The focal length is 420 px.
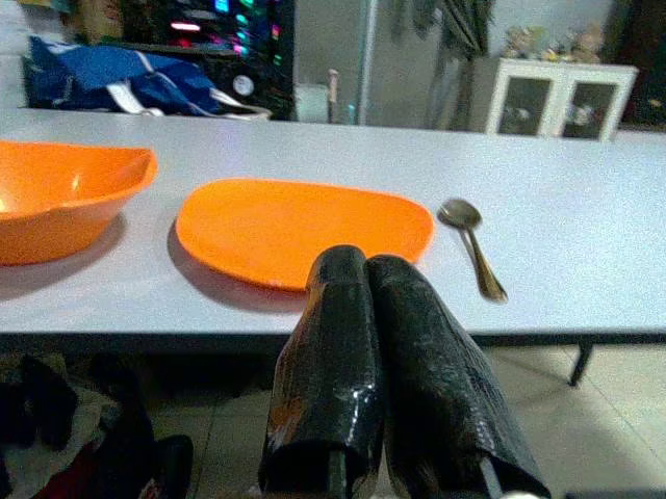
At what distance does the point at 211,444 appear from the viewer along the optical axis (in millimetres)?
923

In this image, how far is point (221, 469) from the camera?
87.7 cm

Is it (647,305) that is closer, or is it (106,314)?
(106,314)

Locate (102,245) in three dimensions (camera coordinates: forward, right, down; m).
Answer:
(0.319, -0.176, -0.001)

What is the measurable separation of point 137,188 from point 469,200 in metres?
0.343

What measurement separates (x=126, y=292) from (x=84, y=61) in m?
0.835

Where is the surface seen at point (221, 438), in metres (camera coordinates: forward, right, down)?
(0.937, -0.252, 0.426)

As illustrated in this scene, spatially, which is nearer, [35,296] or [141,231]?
[35,296]

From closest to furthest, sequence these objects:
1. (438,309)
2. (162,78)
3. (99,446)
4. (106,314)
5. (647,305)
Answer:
(438,309), (106,314), (647,305), (99,446), (162,78)

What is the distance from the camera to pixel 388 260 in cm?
8.6

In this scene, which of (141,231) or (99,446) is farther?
(99,446)

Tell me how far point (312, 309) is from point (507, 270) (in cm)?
30.4

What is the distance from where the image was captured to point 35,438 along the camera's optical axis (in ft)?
2.208

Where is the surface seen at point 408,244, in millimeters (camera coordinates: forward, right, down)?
(345, 60, -2)

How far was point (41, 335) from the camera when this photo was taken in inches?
9.38

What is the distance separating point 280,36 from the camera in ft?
4.311

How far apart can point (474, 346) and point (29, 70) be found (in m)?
1.126

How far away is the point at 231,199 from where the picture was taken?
0.402 m

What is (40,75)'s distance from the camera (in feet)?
2.895

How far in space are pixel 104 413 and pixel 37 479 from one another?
12.8 cm

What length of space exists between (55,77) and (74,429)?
70.0 centimetres

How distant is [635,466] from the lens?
951 mm

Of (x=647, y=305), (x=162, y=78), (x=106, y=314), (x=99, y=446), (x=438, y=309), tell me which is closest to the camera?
(x=438, y=309)
